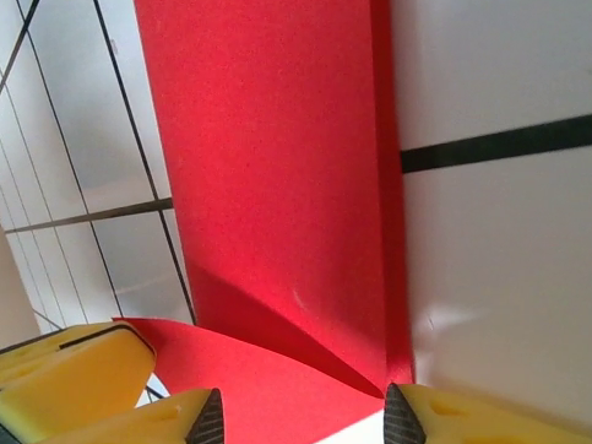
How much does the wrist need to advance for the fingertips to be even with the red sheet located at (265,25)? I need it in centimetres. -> 3.8
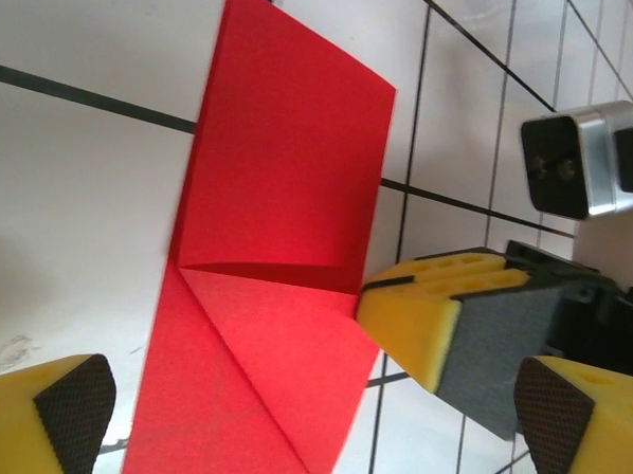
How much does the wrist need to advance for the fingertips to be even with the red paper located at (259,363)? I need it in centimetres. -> 5.1
